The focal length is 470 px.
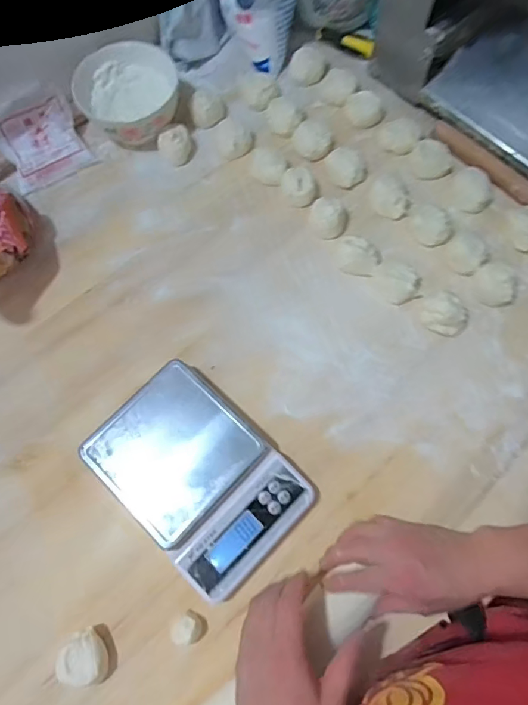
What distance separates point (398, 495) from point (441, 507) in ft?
0.153

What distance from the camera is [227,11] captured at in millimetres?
662

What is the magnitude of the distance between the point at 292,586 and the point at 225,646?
5.12 inches

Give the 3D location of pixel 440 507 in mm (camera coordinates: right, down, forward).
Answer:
(192, 169, 514)

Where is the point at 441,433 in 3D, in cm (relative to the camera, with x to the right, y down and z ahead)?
(20.3, 9.2, 54.0)

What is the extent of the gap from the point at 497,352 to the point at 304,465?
0.270m

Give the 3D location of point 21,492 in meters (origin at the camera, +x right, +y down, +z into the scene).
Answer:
(-0.271, 0.156, 0.527)

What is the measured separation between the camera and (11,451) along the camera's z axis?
21.28 inches

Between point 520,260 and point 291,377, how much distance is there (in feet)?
1.098

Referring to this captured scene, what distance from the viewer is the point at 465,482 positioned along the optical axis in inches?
20.48

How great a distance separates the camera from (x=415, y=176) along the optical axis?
655 millimetres

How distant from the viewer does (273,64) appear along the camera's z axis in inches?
27.54

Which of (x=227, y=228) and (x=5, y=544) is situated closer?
(x=5, y=544)

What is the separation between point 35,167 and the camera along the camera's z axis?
0.637 meters

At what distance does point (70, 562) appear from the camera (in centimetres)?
50.4

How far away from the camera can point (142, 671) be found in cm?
47.0

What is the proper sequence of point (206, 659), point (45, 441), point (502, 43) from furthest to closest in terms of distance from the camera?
1. point (502, 43)
2. point (45, 441)
3. point (206, 659)

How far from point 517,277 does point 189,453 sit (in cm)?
46.1

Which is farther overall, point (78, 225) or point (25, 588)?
point (78, 225)

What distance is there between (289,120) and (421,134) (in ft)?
0.606

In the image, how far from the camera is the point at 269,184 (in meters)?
0.646

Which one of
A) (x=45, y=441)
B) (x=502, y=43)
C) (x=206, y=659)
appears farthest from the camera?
(x=502, y=43)

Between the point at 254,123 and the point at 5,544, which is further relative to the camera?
the point at 254,123
